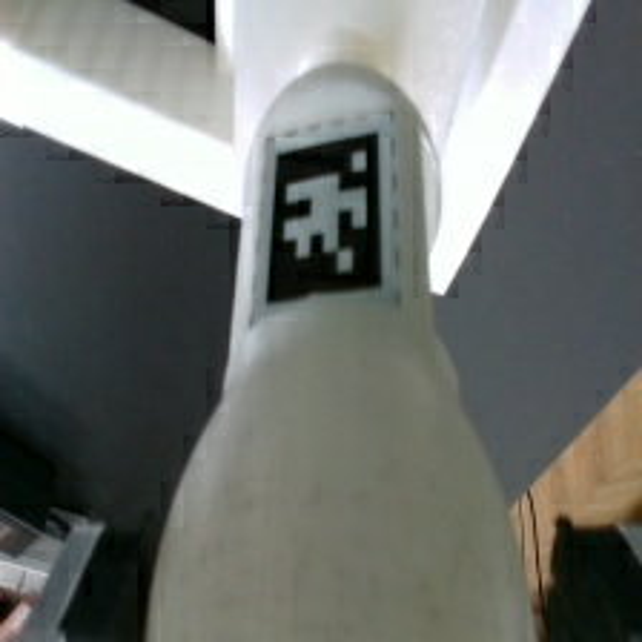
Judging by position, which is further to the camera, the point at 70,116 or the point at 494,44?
the point at 70,116

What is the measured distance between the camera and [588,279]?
23.3cm

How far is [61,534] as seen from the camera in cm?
38.2

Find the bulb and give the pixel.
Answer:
(331, 374)

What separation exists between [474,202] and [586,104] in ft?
0.192

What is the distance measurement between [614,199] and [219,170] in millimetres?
176

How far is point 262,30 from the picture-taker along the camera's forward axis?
111 millimetres

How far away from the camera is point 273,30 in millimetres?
110

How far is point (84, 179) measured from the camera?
0.219 m

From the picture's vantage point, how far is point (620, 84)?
0.592ft

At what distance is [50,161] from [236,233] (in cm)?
8.8

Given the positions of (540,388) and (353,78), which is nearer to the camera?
(353,78)

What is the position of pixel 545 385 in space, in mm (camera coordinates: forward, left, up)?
(278, -135, -24)

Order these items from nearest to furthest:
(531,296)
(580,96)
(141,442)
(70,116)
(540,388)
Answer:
(70,116) → (580,96) → (531,296) → (540,388) → (141,442)

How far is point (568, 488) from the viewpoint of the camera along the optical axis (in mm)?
1716

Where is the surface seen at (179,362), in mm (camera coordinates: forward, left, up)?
(287, 93, -17)

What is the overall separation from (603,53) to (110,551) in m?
0.191

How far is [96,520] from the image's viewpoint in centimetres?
40.6
